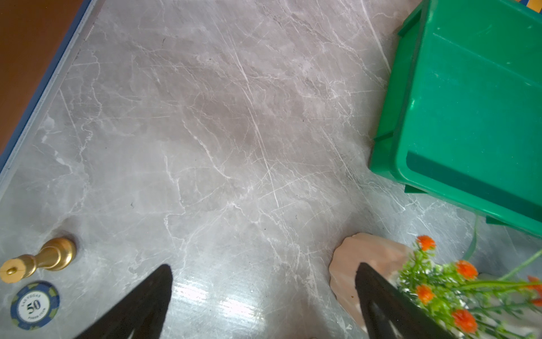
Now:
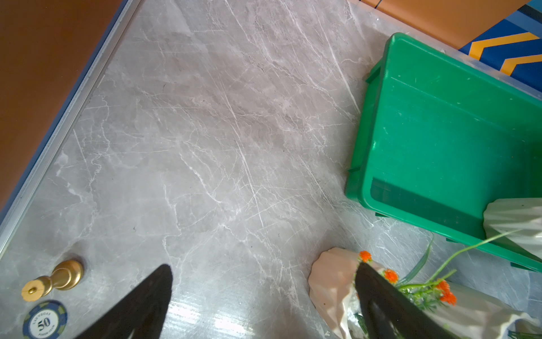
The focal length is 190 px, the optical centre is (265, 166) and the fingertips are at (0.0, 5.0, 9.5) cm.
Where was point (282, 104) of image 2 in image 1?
[302, 65]
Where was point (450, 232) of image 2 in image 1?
[500, 211]
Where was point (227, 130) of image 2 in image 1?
[238, 94]
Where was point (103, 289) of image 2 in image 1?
[99, 271]
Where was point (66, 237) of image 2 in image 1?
[55, 212]
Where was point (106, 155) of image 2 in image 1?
[98, 120]
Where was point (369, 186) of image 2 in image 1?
[405, 153]
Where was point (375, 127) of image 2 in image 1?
[413, 82]
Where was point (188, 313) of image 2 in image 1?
[194, 300]
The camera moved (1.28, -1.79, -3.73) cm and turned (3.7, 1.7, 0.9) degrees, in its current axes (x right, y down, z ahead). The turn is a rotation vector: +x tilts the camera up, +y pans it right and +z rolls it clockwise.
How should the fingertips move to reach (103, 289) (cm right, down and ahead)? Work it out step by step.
In image 1: (99, 271)
Lens distortion: small
With the camera's turn undone = (99, 271) rotated by (-3.7, -1.7, -0.9) degrees = (84, 294)
Shift in x = 84 - 103 = -19 px
Pixels from centre = 84 - 265 = -181 px
Depth = (focal length * move right - pixels from centre * move ahead) / shift = (190 * 1.28 - (-181) * (-3.73)) / (-19) = (243.2 - 675.13) / (-19) = -431.93 / (-19) = 22.7 cm
Right of the camera ≈ -19.3 cm
Down from the camera ≈ 13.8 cm
Offset = (right, down, depth) - fingertips = (-19.3, 13.8, 22.7) - (0.0, 5.0, 9.5) = (-19.3, 8.8, 13.2) cm
Between the fingers? no
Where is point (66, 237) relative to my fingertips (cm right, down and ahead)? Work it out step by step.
In image 1: (55, 212)
Lens distortion: small
With the camera's turn undone = (55, 212) rotated by (-3.7, -1.7, -0.9) degrees = (39, 231)
Shift in x = 39 - 66 = -27 px
Pixels from centre = 39 - 265 = -226 px
Depth = (focal length * move right - pixels from centre * move ahead) / shift = (190 * 1.28 - (-226) * (-3.73)) / (-27) = (243.2 - 842.98) / (-27) = -599.78 / (-27) = 22.2 cm
Right of the camera ≈ -23.3 cm
Down from the camera ≈ 7.7 cm
Offset = (right, down, depth) - fingertips = (-23.3, 7.7, 22.2) - (0.0, 5.0, 9.5) = (-23.3, 2.7, 12.7) cm
Between the fingers? no
